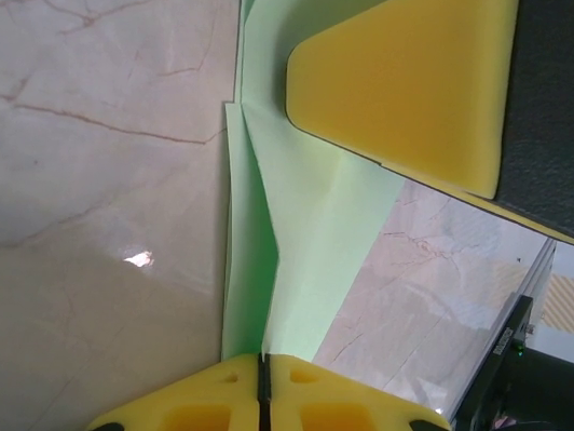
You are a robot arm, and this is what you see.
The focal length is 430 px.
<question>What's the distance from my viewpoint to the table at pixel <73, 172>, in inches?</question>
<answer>2.2</answer>
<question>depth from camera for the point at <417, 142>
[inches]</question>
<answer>2.6</answer>
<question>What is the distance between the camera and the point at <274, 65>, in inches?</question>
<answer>3.2</answer>
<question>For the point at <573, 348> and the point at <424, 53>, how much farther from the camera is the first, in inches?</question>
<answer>22.4</answer>
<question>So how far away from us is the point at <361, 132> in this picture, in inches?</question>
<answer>2.8</answer>
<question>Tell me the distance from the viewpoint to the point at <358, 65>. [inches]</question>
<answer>2.8</answer>
